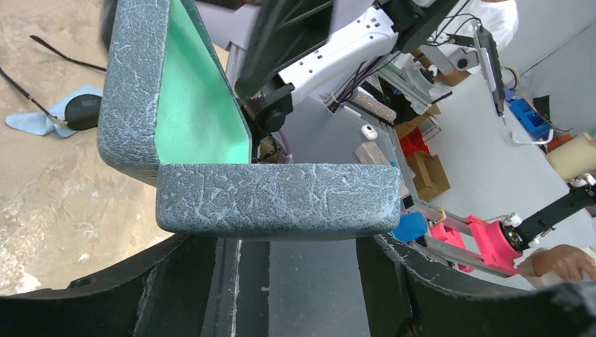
<question>Is the cloth at pixel (34, 123) on the gripper's right or left side?</question>
<answer>left</answer>
<question>how much further does the gripper need to advance to be level with the cloth at pixel (34, 123)</question>
<answer>~7.8 inches</answer>
